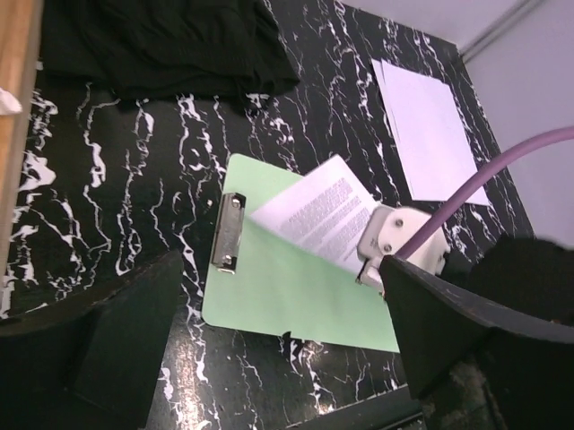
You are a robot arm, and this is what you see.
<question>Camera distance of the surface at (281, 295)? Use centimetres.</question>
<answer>It's roughly 41.5 centimetres from the lens.</answer>
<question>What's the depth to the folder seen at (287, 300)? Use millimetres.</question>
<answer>The camera is 416 millimetres from the folder seen at (287, 300).</answer>
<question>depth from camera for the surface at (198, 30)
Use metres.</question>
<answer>It's about 0.462 metres away.</answer>
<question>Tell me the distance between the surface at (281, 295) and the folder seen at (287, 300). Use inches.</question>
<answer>Around 0.4 inches, point to point.</answer>
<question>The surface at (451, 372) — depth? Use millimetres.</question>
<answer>Roughly 90 millimetres.</answer>
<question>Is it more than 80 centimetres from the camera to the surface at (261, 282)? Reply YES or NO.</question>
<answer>NO</answer>
